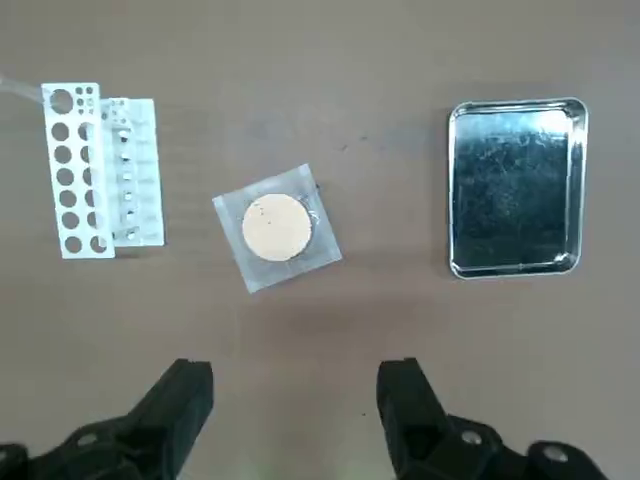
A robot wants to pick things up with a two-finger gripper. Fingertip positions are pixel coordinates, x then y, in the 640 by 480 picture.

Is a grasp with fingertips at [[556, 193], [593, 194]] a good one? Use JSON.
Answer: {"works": true}

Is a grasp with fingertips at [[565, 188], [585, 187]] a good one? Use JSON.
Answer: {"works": true}

